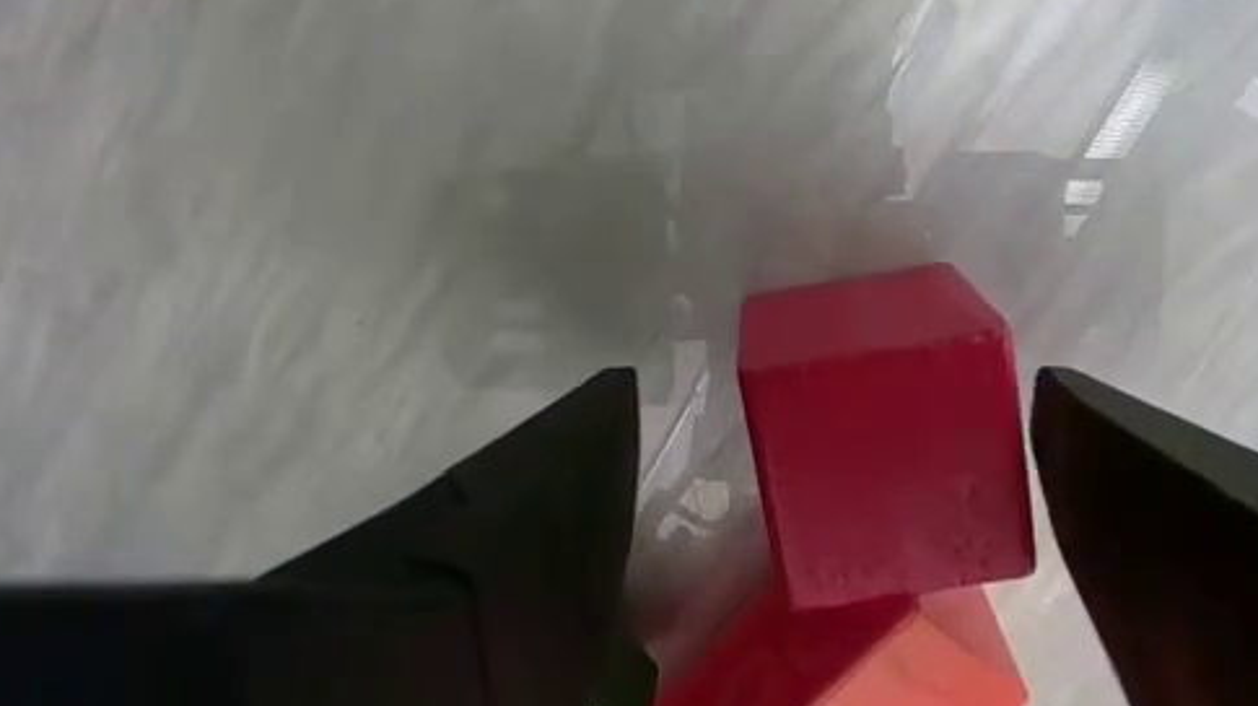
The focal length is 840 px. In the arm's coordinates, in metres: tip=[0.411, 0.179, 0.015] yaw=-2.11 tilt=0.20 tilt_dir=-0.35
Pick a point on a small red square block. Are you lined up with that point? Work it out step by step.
Small red square block: pixel (883, 465)
Where the gripper would land: (828, 416)
Error right in the image ≈ 0.005 m
Error up in the image ≈ 0.001 m
Image right, in the arm's axes = (cos(yaw), sin(yaw)) = (cos(-2.11), sin(-2.11)) = (-0.513, -0.858)
Image up, in the arm's axes = (-sin(yaw), cos(yaw)) = (0.858, -0.513)
Move = error right × image right + error up × image up = 0.005 × (-0.513, -0.858) + 0.001 × (0.858, -0.513) = (-0.002, -0.005) m
Target = tip + move = (0.411, 0.179) + (-0.002, -0.005) = (0.409, 0.174) m
Distance to move = √((-0.002)² + (-0.005)²) = 0.005 m
Lined up (within 0.02 m)? 0.005 < 0.02, so yes
